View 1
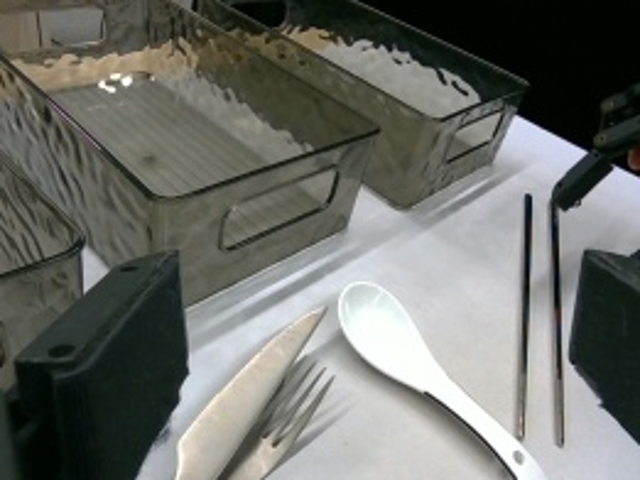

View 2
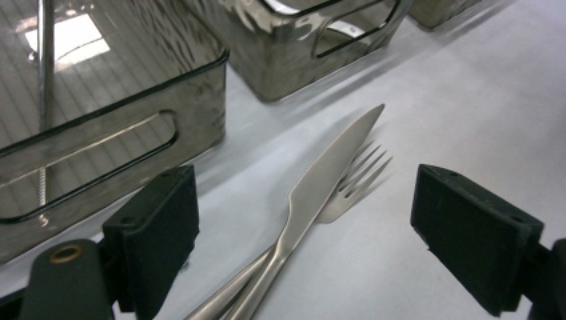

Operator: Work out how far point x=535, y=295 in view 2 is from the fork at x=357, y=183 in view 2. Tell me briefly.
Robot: That's roughly 140 millimeters.
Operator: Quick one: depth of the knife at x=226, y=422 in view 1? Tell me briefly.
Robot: Looks like 217 millimeters.
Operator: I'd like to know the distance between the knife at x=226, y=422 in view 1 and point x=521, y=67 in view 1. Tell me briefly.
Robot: approx 808 millimeters
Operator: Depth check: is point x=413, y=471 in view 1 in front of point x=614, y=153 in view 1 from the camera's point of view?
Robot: Yes.
